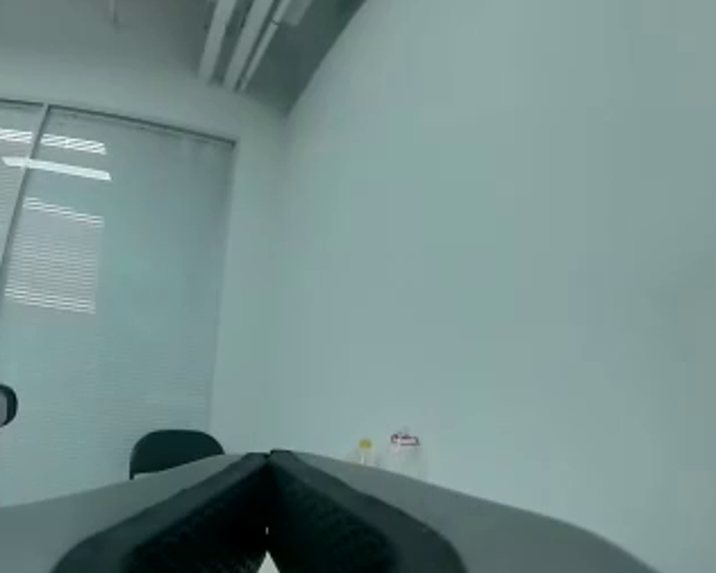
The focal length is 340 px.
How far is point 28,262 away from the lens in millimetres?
1181

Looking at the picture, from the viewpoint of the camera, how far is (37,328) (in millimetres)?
1174

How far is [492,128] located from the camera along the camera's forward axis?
0.709 meters

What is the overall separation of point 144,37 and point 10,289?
1755 mm

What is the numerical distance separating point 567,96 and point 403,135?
20.01 inches

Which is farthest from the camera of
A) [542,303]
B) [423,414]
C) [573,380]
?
[423,414]

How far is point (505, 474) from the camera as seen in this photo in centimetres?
57.8

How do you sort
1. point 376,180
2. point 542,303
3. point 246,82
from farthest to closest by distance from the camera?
1. point 246,82
2. point 376,180
3. point 542,303

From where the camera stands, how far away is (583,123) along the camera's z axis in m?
0.536

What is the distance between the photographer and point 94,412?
4.164ft

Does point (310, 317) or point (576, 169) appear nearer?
point (576, 169)

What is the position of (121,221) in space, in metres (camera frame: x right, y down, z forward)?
(-1.191, -0.339, 1.465)

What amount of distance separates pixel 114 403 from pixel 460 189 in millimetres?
1681

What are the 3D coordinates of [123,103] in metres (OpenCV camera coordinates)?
(-1.282, -1.067, 1.514)

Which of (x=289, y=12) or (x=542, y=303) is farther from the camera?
(x=289, y=12)

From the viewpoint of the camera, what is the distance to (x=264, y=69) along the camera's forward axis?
2.047 m

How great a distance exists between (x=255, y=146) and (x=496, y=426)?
190.9 cm

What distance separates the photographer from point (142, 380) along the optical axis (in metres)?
1.419

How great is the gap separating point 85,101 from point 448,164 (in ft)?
6.423

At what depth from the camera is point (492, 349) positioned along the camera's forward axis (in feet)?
2.152

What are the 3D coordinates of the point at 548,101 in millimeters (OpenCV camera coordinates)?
(375, -342, 593)

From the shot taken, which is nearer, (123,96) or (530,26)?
(530,26)

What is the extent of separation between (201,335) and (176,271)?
1.175 feet
